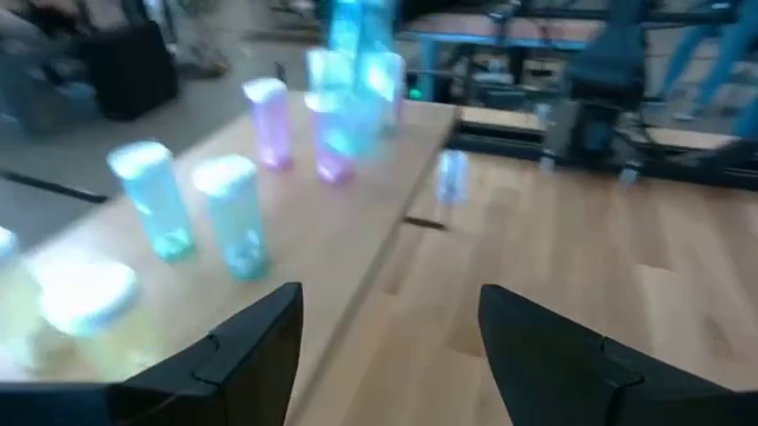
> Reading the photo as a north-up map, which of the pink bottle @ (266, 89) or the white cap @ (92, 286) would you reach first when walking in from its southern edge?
The white cap
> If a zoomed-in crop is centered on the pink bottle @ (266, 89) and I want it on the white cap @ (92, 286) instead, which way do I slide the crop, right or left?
Left
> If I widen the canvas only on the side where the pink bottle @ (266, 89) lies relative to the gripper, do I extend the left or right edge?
Left
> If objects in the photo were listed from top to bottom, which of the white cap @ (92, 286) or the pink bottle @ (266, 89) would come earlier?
The pink bottle
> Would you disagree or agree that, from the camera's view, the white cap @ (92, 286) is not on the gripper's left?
Disagree
